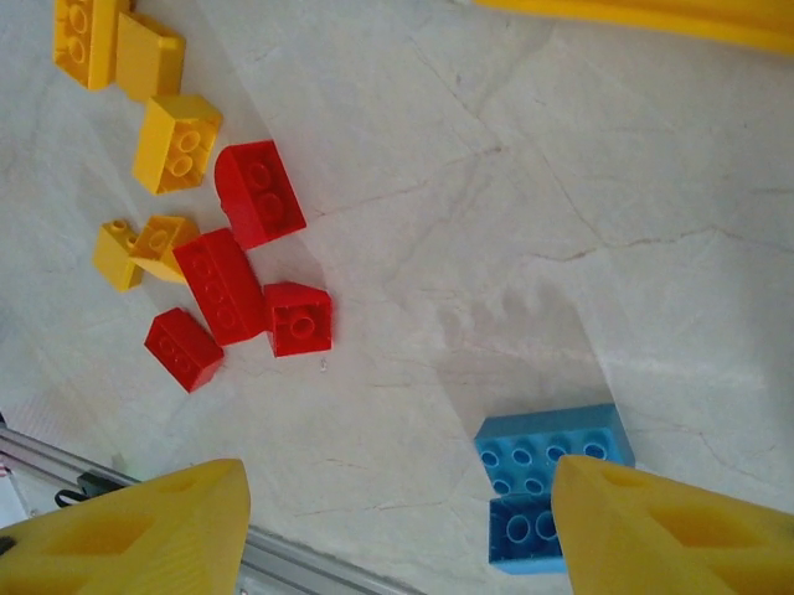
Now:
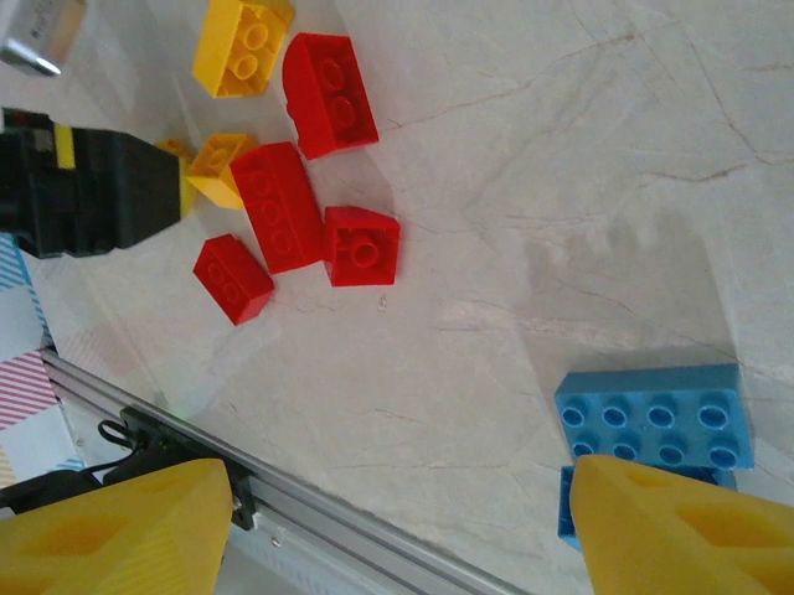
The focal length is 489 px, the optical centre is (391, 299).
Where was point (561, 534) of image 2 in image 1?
[492, 561]
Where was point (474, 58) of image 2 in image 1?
[379, 161]
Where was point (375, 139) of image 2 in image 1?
[303, 225]
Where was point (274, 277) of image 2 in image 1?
[222, 347]
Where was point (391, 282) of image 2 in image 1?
[328, 347]
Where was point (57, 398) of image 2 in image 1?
[7, 469]
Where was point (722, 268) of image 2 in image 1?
[592, 328]
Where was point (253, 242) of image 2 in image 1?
[200, 315]
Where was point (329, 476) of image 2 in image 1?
[290, 524]
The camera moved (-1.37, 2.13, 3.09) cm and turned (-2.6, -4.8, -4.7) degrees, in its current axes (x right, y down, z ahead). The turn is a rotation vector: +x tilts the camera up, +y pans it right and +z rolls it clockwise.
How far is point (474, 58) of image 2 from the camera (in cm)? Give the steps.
Same point in image 1: (379, 161)
Lens distortion: small
Without the rotation = (379, 161) rotated by (2.6, 4.8, 4.7) degrees = (433, 138)
Disparity in y = 138 − 58 = 80 px
Pixels from centre = 138 − 299 = -161 px
Depth = (focal length × move down − pixels from centre × move ahead) ÷ disparity = (489 × 2.13 − (-161) × 3.09) ÷ 80 = (1041.57 − (-497.49)) ÷ 80 = 1539.06 ÷ 80 = 19.2 cm
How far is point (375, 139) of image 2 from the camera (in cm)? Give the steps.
Same point in image 1: (303, 225)
Lens distortion: small
Without the rotation = (303, 225) rotated by (2.6, 4.8, 4.7) degrees = (351, 198)
Disparity in y = 198 − 139 = 59 px
Pixels from centre = 198 − 299 = -101 px
Depth = (focal length × move down − pixels from centre × move ahead) ÷ disparity = (489 × 2.13 − (-101) × 3.09) ÷ 59 = (1041.57 − (-312.09)) ÷ 59 = 1353.66 ÷ 59 = 22.9 cm
